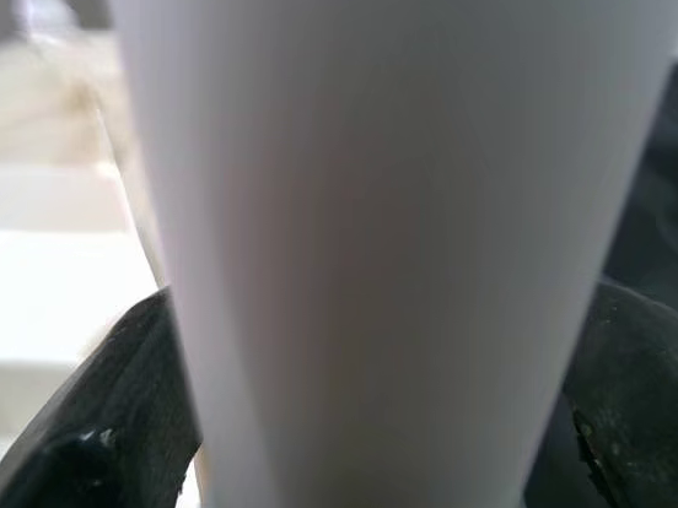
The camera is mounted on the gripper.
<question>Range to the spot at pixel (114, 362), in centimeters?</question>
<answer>6.5 centimeters</answer>
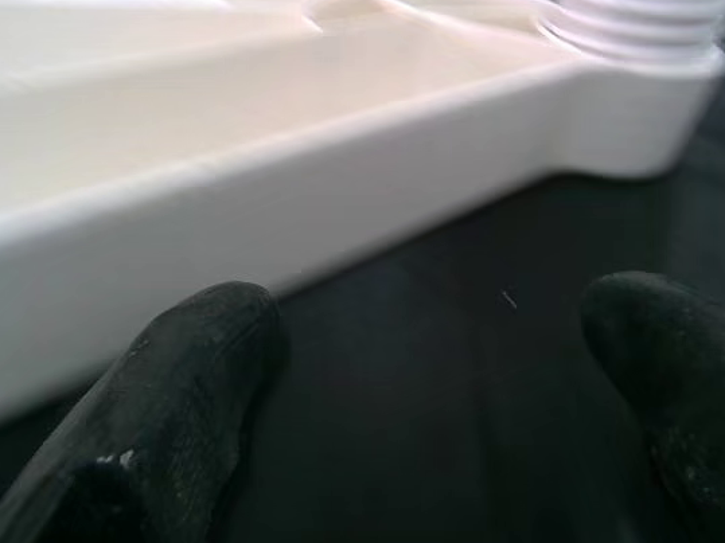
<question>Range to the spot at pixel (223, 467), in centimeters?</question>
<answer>7.8 centimeters</answer>
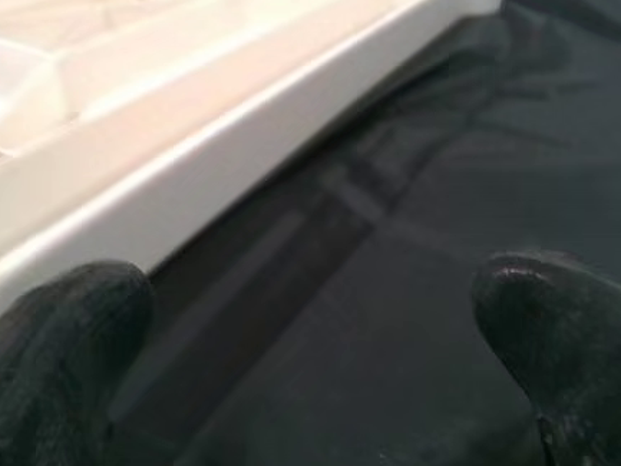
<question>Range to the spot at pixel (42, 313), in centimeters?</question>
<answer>7.3 centimeters</answer>
